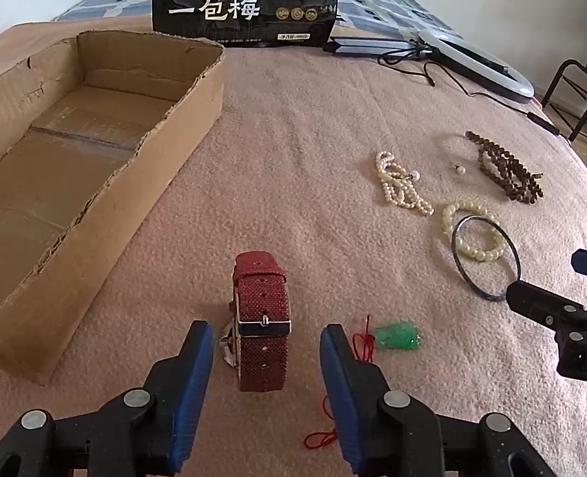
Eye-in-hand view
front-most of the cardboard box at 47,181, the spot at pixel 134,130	The cardboard box at 47,181.
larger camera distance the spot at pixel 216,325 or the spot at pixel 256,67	The spot at pixel 256,67.
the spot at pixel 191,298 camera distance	179mm.
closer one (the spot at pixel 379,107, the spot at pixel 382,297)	The spot at pixel 382,297.
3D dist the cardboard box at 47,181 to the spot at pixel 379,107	318mm.
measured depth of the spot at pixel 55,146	223mm.
